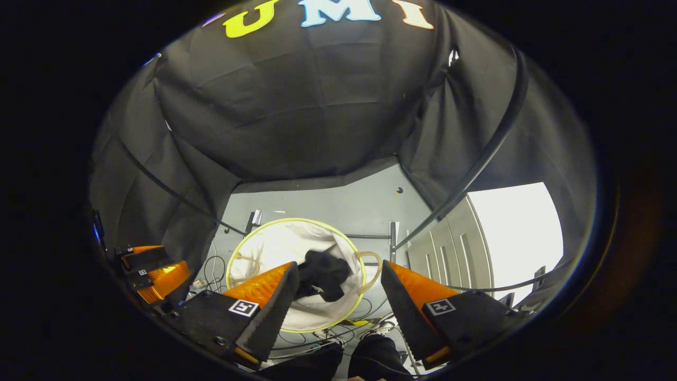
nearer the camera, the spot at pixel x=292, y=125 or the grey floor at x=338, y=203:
The spot at pixel x=292, y=125
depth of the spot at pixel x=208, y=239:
853 mm
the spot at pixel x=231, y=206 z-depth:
1018 mm
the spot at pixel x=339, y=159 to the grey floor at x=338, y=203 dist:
331 mm
